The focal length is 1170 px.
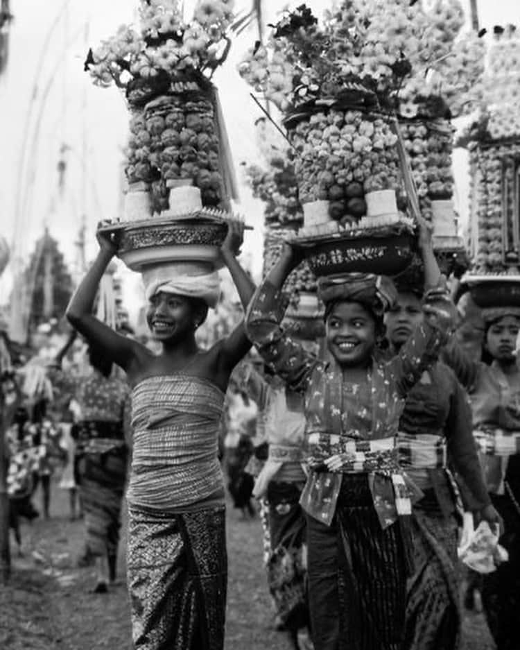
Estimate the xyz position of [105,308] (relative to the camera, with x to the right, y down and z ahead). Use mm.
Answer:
(-1082, -117, 8211)

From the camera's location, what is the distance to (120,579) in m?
10.8

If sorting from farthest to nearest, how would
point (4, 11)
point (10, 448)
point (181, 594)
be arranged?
point (10, 448)
point (4, 11)
point (181, 594)

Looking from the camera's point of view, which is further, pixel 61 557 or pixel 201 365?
pixel 61 557

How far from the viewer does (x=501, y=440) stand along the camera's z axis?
23.7ft

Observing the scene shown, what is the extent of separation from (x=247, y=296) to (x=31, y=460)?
33.3 ft

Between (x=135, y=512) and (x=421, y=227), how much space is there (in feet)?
6.04

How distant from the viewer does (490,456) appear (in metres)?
7.25

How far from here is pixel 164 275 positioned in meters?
5.45

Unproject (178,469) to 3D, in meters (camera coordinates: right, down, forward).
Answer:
(-0.37, 0.66, 5.32)

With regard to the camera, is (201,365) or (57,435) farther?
(57,435)

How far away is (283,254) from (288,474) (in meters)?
2.69

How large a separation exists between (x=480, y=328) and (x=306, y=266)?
1340 millimetres

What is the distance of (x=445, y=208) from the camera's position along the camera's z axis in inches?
235

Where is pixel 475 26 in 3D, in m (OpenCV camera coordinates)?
(1.30, -1.80, 7.07)

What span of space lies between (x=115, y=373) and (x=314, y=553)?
5753mm

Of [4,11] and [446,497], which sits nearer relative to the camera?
[446,497]

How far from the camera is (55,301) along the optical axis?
44.1 meters

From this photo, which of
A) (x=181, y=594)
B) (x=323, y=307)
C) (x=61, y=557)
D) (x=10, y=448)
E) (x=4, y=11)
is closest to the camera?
(x=181, y=594)

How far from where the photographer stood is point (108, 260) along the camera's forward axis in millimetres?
5629

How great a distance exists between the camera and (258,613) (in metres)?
9.02

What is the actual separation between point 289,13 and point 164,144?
836mm

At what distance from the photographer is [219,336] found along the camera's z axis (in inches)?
768
